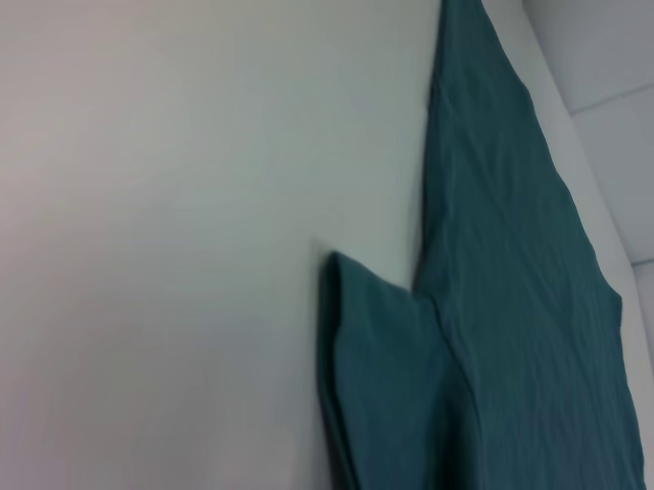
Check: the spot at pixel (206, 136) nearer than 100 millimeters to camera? No
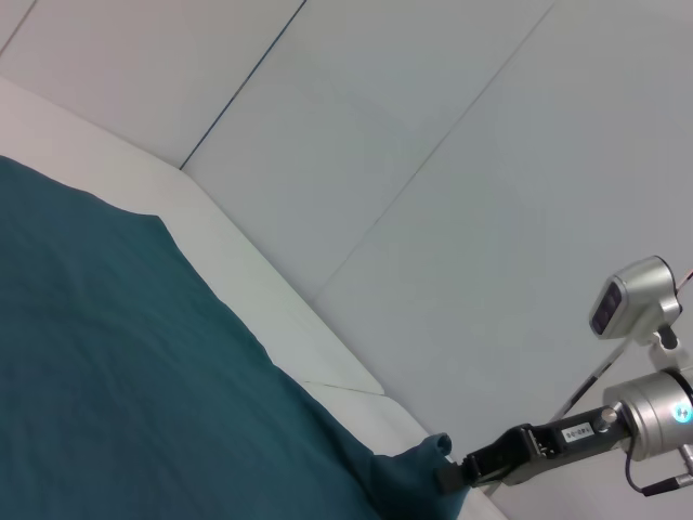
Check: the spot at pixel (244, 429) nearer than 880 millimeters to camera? Yes
